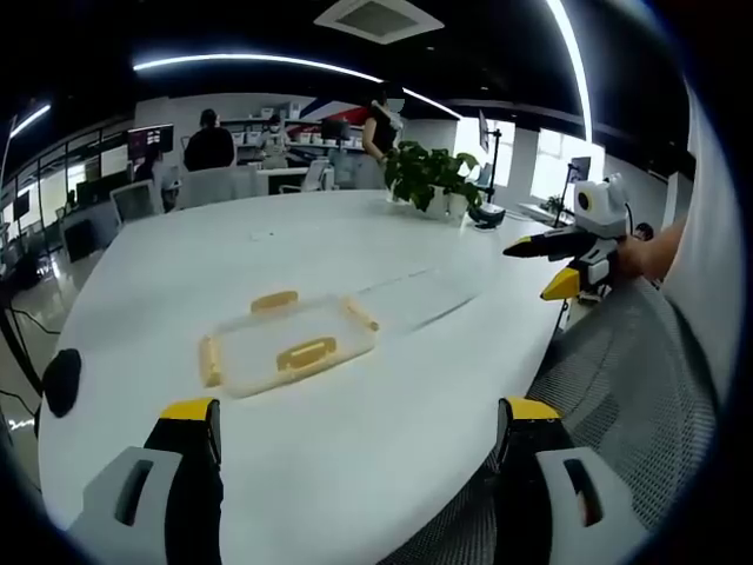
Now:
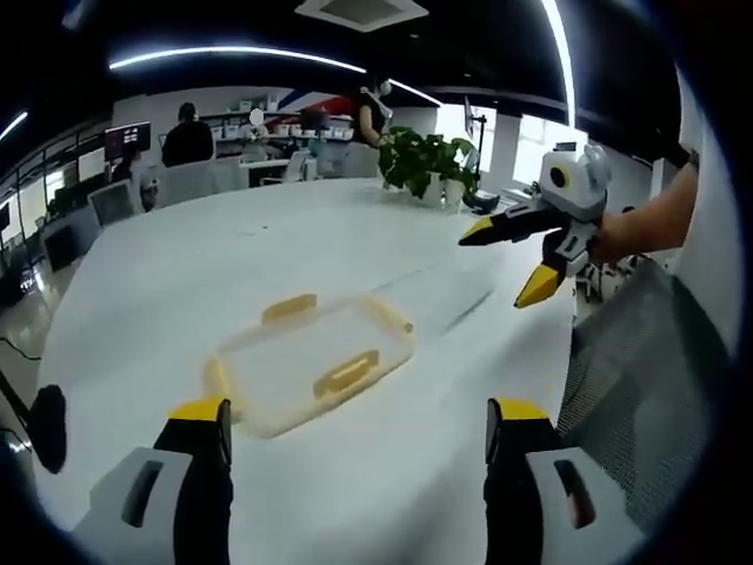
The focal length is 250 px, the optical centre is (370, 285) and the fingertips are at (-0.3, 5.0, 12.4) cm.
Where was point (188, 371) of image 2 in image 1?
[187, 347]
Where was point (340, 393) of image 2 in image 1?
[301, 369]
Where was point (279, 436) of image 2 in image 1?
[247, 398]
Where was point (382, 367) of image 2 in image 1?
[342, 354]
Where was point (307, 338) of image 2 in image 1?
[286, 327]
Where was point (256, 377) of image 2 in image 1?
[238, 354]
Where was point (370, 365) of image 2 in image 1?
[327, 349]
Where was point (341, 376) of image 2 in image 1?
[299, 354]
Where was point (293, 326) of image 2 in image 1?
[276, 317]
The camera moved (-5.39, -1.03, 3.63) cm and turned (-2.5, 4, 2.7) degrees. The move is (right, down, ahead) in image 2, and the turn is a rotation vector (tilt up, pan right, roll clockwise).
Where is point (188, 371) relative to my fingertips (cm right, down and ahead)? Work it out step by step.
In image 1: (187, 347)
Lens distortion: too large to triangulate
Estimated depth ≈ 17.8 cm
Right of the camera ≈ -17.1 cm
Down from the camera ≈ 8.0 cm
Offset = (right, down, depth) - fingertips = (-17.1, 8.0, 17.8) - (-0.3, 5.0, 12.4) = (-16.8, 3.0, 5.4) cm
Is that point where the fingertips would close? no
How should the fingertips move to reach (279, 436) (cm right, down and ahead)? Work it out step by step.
In image 1: (247, 398)
Lens distortion: too large to triangulate
Estimated depth ≈ 14.8 cm
Right of the camera ≈ -6.6 cm
Down from the camera ≈ 10.9 cm
Offset = (right, down, depth) - fingertips = (-6.6, 10.9, 14.8) - (-0.3, 5.0, 12.4) = (-6.3, 5.9, 2.4) cm
Is that point where the fingertips would close? no
